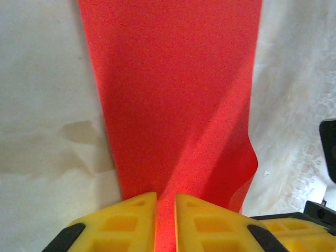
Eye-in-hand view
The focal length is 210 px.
What's the z-distance of the sheet @ column 173, row 94 from the camera?
8.5 centimeters.
how far away is the spot at column 221, row 89 from the camera in this shot
10.6 centimeters.
camera to the spot at column 242, row 173 distance pls
14.4 centimeters.
When you look at this picture and think about how far things are from the camera, which would you say is nearer, the spot at column 183, row 94 or the spot at column 63, row 123?
The spot at column 63, row 123.
Estimate the camera's range to the spot at column 234, row 159.
13.2 centimeters.
In this picture, how far from the camera is the spot at column 321, row 16?
17.9 centimeters.
Tell me the distance from the camera to the spot at column 31, row 105.
5.4 centimeters.
